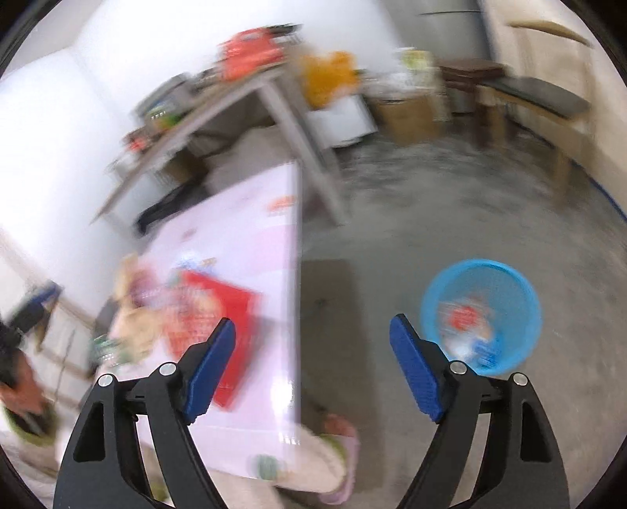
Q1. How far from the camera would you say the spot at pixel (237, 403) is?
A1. 21.4 centimeters.

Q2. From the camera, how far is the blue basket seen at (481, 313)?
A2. 47.5 centimeters.

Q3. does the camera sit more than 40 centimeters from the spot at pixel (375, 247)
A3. Yep.

